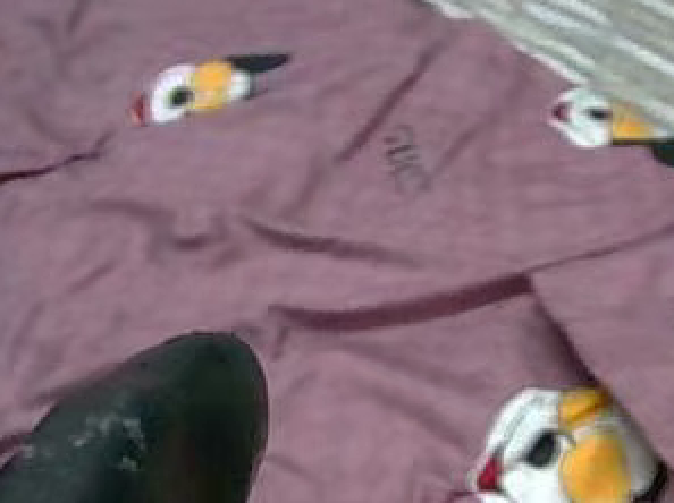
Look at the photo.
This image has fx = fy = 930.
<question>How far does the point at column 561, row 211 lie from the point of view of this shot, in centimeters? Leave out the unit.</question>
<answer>57.9</answer>
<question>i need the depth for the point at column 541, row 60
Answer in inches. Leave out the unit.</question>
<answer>28.6</answer>
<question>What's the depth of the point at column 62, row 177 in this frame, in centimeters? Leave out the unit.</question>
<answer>70.4</answer>
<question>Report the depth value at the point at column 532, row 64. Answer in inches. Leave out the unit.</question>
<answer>28.5</answer>
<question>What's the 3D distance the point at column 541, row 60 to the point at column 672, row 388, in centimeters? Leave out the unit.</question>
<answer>39.6</answer>
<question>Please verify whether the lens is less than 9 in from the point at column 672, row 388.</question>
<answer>No</answer>
